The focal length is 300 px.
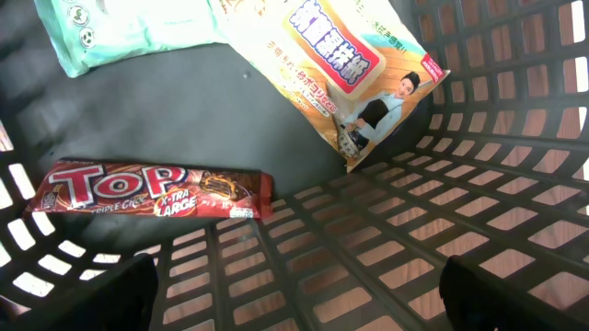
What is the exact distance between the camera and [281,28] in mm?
245

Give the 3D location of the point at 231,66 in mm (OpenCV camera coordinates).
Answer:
(-57, -87, 261)

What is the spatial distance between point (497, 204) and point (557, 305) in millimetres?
81

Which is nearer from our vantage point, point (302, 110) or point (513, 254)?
point (513, 254)

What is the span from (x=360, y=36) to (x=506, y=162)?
0.155 metres

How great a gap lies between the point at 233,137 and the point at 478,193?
19.9cm

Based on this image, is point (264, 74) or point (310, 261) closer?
point (310, 261)

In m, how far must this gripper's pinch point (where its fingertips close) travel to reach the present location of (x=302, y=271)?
0.083

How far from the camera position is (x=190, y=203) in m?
0.235

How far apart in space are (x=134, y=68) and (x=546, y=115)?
31.9cm

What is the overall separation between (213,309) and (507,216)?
0.176 metres

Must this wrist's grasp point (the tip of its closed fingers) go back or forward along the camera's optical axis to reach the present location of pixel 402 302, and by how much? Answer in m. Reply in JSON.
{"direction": "forward", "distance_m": 0.041}

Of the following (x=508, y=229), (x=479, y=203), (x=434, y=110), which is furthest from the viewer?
(x=434, y=110)

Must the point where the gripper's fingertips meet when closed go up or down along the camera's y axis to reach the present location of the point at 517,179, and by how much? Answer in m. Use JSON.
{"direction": "up", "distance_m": 0.024}

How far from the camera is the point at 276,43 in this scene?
24.8cm

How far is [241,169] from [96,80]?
136 mm

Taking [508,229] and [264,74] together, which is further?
[264,74]

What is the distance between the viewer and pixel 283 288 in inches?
6.44

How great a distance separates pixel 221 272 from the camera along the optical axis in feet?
0.626

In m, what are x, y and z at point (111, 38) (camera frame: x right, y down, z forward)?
(-0.132, -0.092, 0.212)

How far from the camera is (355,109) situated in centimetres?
26.1

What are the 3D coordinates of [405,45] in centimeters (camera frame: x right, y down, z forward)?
(9.5, -10.6, 26.1)

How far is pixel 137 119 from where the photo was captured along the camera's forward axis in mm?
246

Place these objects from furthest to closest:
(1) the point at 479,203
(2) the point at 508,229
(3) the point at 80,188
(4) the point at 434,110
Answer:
1. (4) the point at 434,110
2. (3) the point at 80,188
3. (1) the point at 479,203
4. (2) the point at 508,229

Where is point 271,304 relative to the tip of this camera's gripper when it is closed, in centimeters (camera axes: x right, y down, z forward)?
(-1.2, 3.8, 5.9)

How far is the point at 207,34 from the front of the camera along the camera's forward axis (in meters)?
0.231

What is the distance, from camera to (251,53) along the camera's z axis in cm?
24.9
